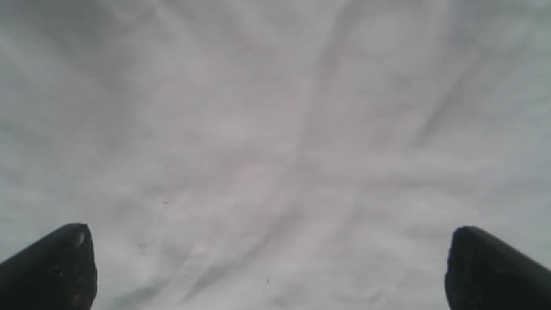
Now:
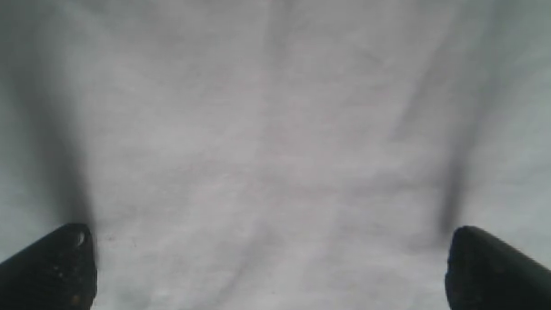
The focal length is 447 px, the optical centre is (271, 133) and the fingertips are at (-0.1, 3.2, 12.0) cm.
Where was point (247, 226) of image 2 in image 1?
[277, 203]
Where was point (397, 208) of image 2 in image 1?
[407, 201]
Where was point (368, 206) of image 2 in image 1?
[382, 198]
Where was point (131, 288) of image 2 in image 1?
[175, 244]
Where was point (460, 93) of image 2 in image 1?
[472, 114]
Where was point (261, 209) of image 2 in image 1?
[290, 191]
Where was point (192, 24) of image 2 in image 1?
[258, 38]
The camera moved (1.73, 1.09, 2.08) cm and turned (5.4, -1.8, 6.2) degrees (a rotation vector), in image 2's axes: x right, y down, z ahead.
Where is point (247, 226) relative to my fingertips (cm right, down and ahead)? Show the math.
In image 1: (277, 203)
Lens distortion: small
Corrected for the turn = (277, 203) rotated by (-5.4, 1.8, -6.2) degrees = (301, 245)
Shift in x = 301 − 247 = 54 px
Pixels from centre = 301 − 271 = 30 px
Depth = (focal length × move right − pixels from centre × move ahead) ÷ shift = (447 × 1.73 − 30 × 2.08) ÷ 54 = (773.31 − 62.4) ÷ 54 = 710.91 ÷ 54 = 13.2 cm
Right of the camera = (x − centre x) × depth ÷ focal length = (247 − 271) × 13.2 ÷ 447 = -0.7 cm
Down from the camera = (y − centre y) × depth ÷ focal length = (226 − 133) × 13.2 ÷ 447 = 2.7 cm
Offset = (right, down, depth) − fingertips = (-0.7, 2.7, 13.2) − (-0.1, 3.2, 12.0) = (-0.6, -0.5, 1.2) cm
Between the fingers? maybe
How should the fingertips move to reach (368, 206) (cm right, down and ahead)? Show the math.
In image 1: (382, 198)
Lens distortion: small
Corrected for the turn = (382, 198) rotated by (-5.4, 1.8, -6.2) degrees = (408, 229)
Shift in x = 408 − 368 = 40 px
Pixels from centre = 408 − 271 = 137 px
Depth = (focal length × move right − pixels from centre × move ahead) ÷ shift = (447 × 1.73 − 137 × 2.08) ÷ 40 = (773.31 − 284.96) ÷ 40 = 488.35 ÷ 40 = 12.2 cm
Right of the camera = (x − centre x) × depth ÷ focal length = (368 − 271) × 12.2 ÷ 447 = 2.6 cm
Down from the camera = (y − centre y) × depth ÷ focal length = (206 − 133) × 12.2 ÷ 447 = 2.0 cm
Offset = (right, down, depth) − fingertips = (2.6, 2.0, 12.2) − (-0.1, 3.2, 12.0) = (2.7, -1.2, 0.2) cm
Between the fingers? maybe
